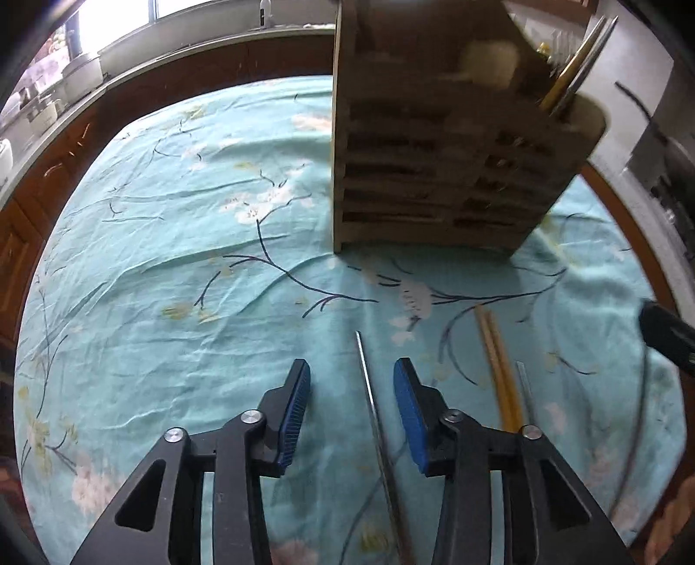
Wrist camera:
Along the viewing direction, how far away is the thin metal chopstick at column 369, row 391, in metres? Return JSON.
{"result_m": 0.139}
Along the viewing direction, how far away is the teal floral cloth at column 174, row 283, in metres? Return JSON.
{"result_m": 0.156}
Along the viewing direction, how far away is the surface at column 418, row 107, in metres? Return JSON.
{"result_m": 0.092}
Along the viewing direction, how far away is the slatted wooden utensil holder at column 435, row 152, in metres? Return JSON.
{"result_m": 0.114}
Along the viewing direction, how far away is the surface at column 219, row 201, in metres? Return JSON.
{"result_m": 0.193}
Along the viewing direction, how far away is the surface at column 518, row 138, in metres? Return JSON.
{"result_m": 0.099}
